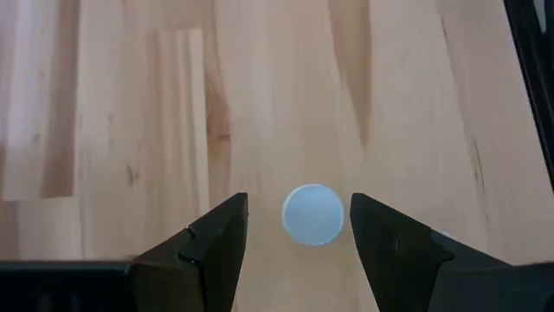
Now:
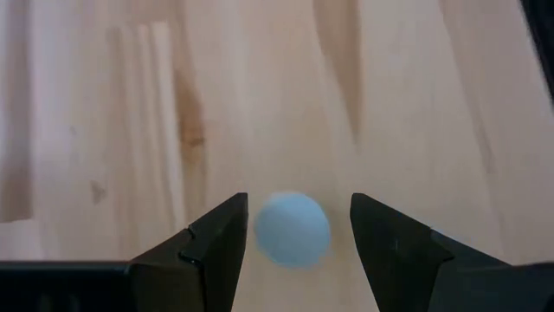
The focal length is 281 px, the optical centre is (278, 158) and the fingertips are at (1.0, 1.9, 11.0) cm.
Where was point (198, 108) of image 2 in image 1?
[225, 108]
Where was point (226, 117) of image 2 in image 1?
[250, 117]
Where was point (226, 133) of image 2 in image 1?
[249, 131]
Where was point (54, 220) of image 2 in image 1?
[93, 199]
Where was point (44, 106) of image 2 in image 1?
[87, 96]
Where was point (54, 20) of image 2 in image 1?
[100, 20]
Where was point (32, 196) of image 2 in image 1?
[73, 176]
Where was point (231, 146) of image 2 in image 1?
[253, 142]
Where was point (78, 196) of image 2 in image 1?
[115, 178]
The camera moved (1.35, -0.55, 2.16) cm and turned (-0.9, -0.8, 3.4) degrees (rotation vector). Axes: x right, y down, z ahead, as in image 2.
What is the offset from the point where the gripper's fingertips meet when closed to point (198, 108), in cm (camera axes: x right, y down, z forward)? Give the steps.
In image 1: (225, 108)
Lens distortion: small
With the camera's turn undone = (225, 108) rotated by (0.9, 0.8, -3.4) degrees = (226, 107)
Disparity in x = 226 − 198 = 28 px
Pixels from centre = 226 − 278 = -52 px
Depth = (focal length × move right − pixels from centre × move ahead) / disparity = (281 × 1.35 − (-52) × 2.16) / 28 = (379.35 − (-112.32)) / 28 = 491.67 / 28 = 17.6 cm
Right of the camera = (x − centre x) × depth / focal length = (198 − 278) × 17.6 / 281 = -5.0 cm
Down from the camera = (y − centre y) × depth / focal length = (108 − 158) × 17.6 / 281 = -3.1 cm
From the fingertips = (right, down, depth) − fingertips = (-5.0, -3.1, 17.6) − (1.0, 1.9, 11.0) = (-6.0, -5.0, 6.6) cm
Between the fingers? no
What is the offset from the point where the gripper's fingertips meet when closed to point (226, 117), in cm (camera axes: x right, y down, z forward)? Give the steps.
In image 1: (250, 117)
Lens distortion: small
With the camera's turn undone = (250, 117) rotated by (0.9, 0.8, -3.4) degrees = (251, 114)
Disparity in x = 251 − 226 = 25 px
Pixels from centre = 251 − 278 = -27 px
Depth = (focal length × move right − pixels from centre × move ahead) / disparity = (281 × 1.35 − (-27) × 2.16) / 25 = (379.35 − (-58.32)) / 25 = 437.67 / 25 = 17.5 cm
Right of the camera = (x − centre x) × depth / focal length = (226 − 278) × 17.5 / 281 = -3.2 cm
Down from the camera = (y − centre y) × depth / focal length = (117 − 158) × 17.5 / 281 = -2.6 cm
From the fingertips = (right, down, depth) − fingertips = (-3.2, -2.6, 17.5) − (1.0, 1.9, 11.0) = (-4.2, -4.5, 6.5) cm
Between the fingers? no
